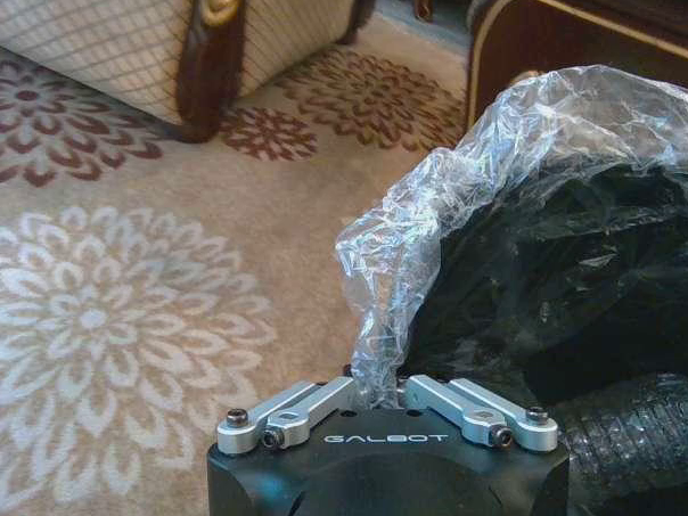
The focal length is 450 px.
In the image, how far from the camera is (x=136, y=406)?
51.4cm

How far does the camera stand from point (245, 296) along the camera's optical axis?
2.175 feet

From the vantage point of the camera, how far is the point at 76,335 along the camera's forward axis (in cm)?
55.8

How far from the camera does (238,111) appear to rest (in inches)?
40.87

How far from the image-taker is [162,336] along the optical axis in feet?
1.92

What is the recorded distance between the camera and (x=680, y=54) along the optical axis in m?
0.63

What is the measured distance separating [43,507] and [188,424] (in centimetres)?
14.8

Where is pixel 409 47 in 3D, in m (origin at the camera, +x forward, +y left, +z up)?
(1.668, -0.243, 0.779)

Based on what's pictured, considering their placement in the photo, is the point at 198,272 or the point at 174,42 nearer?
the point at 198,272

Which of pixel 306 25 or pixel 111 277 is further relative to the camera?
pixel 306 25

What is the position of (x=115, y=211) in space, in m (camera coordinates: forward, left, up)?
(0.723, 0.366, 0.075)

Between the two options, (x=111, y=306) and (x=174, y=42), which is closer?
(x=111, y=306)

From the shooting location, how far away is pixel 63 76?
951mm

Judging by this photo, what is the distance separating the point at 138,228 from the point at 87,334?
0.20 m

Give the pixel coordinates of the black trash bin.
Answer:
[574, 284]

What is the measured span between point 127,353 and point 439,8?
204.8cm

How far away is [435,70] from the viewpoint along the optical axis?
1558 millimetres

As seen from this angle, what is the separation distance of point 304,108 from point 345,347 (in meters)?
0.70
